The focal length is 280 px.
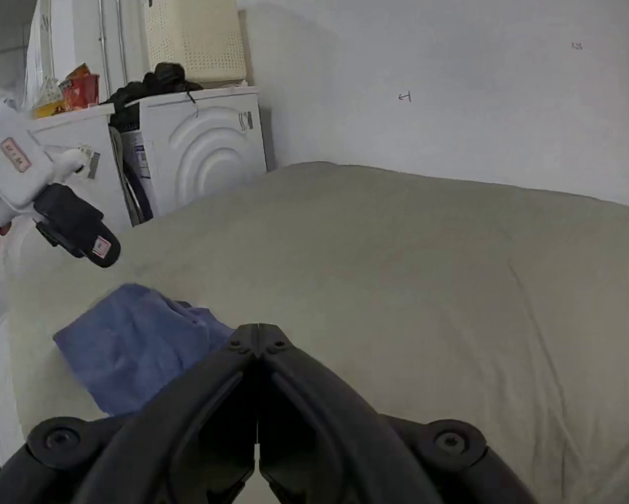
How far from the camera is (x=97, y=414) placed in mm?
205

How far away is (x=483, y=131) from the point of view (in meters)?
0.80

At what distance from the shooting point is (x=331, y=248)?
515 millimetres

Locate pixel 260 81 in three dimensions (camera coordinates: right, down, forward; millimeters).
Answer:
(-232, -794, 1142)

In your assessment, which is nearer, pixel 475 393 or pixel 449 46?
pixel 475 393

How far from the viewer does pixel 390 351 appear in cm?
30.4

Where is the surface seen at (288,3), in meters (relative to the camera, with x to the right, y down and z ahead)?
(-0.062, -1.041, 0.879)

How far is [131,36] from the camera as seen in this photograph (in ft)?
3.56

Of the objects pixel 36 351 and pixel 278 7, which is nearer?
pixel 36 351

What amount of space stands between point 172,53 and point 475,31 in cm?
110.4

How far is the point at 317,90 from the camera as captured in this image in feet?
3.41

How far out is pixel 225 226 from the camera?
62.4 centimetres

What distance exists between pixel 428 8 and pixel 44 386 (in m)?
1.30

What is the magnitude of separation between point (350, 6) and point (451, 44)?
0.41 meters

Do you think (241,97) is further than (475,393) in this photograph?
Yes

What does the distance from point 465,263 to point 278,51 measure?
1.14 meters

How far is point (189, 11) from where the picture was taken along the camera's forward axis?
2.391 feet

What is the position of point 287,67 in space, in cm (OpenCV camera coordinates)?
(-9.0, -79.4, 104.7)

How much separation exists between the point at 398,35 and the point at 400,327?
0.96 meters

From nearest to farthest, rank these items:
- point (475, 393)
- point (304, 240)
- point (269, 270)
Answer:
point (475, 393), point (269, 270), point (304, 240)

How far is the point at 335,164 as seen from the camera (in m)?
1.11

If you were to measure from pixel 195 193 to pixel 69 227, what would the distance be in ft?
2.58

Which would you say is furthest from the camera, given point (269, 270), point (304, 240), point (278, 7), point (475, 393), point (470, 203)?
point (278, 7)
